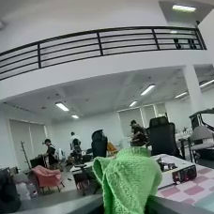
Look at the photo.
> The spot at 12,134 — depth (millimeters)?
~4201 millimeters
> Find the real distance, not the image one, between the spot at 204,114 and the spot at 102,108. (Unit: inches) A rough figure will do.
~189 inches
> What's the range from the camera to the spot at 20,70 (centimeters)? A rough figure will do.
~336 centimeters
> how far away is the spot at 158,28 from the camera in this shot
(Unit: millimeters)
~3751 millimeters
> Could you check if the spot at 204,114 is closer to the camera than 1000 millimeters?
no
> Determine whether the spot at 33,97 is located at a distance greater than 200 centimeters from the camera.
yes
